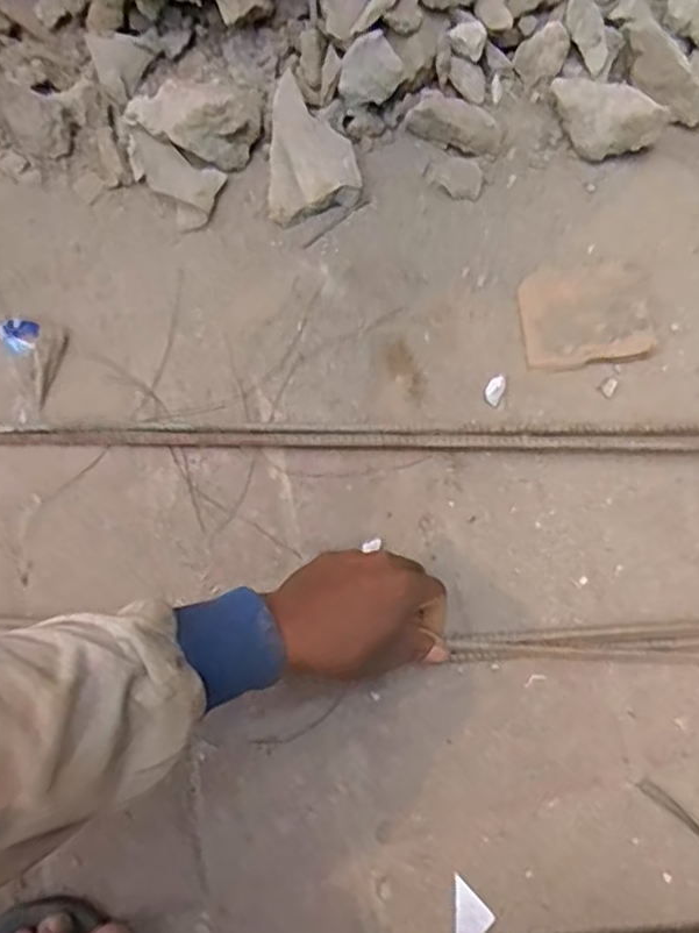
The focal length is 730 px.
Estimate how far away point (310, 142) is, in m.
0.648
